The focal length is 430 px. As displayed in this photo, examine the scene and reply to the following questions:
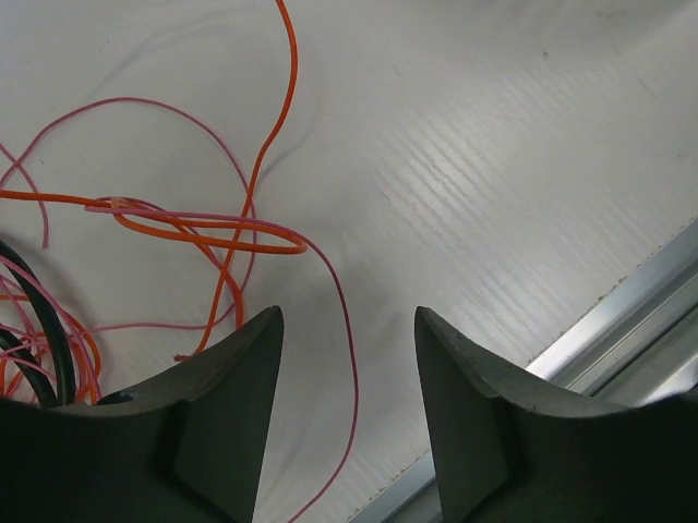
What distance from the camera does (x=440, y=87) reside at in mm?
170

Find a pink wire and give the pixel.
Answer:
[348, 326]

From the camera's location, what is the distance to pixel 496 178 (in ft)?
0.56

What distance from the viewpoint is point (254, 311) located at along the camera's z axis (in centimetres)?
17.5

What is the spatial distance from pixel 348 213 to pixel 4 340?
14.7cm

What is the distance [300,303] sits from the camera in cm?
17.5

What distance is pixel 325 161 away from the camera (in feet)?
0.56

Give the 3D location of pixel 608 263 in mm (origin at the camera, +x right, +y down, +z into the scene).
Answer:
(104, -2, 172)

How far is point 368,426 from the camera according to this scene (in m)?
0.18

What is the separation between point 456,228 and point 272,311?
3.18 inches

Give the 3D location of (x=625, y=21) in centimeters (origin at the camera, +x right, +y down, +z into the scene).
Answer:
(10.9, -9.8, 16.8)

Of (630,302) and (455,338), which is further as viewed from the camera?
(630,302)

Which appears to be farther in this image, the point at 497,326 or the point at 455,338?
the point at 497,326

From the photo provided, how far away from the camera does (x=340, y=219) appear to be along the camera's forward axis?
0.17 meters

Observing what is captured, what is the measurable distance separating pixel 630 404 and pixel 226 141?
195 mm

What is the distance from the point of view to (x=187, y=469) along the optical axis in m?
0.07

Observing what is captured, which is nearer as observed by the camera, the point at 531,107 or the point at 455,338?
the point at 455,338

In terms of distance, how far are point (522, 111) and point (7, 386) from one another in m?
0.24
